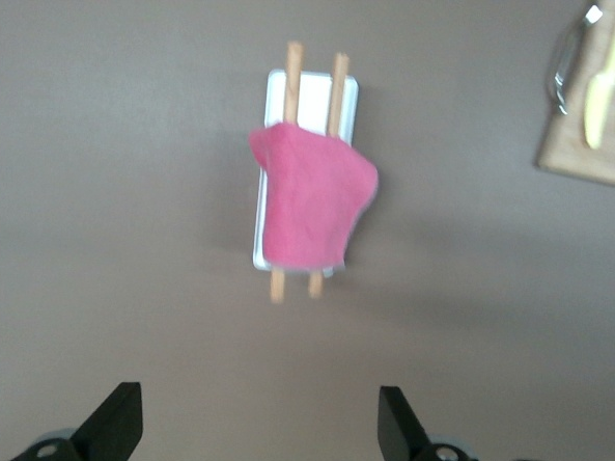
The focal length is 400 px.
How much should the hand move in the plane normal to the approach direction to point right at the magenta-red cloth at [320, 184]? [centimetres] Count right and up as positive. Answer: [4, 11]
How far sideways must you move the gripper to be aligned with the small white tray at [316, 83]? [centimetres] Positive means right. Answer: 5
In the wrist cam view, is the small white tray up or down from where the gripper points, and by how much? [centimetres] Count up as positive. Answer: 24
tcp to the magenta-red cloth along the approach axis, how far
[centimetres] Answer: 23
how far do I still have to push forward to be even with the small white tray
[centimetres] Answer: 34
